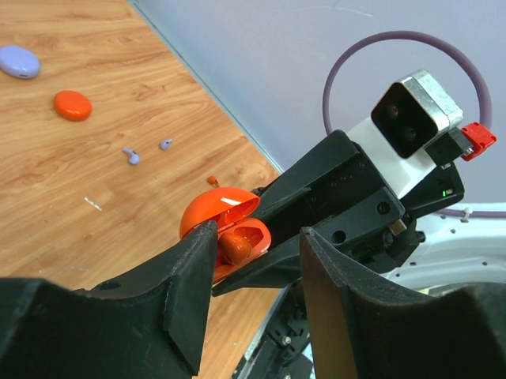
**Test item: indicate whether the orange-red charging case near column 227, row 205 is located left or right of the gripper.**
The answer is left.

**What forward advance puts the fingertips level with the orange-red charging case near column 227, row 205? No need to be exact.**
Roughly 1 cm ahead of the tips.

